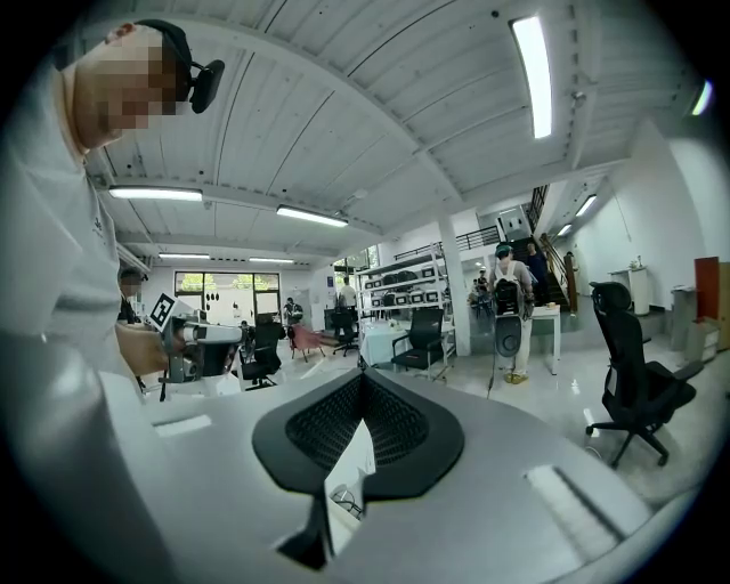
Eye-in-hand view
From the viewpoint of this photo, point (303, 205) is 266 centimeters away.
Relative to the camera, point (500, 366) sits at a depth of 193 centimeters.
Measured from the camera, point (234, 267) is 481 centimeters away.
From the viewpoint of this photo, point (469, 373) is 204 centimeters away.
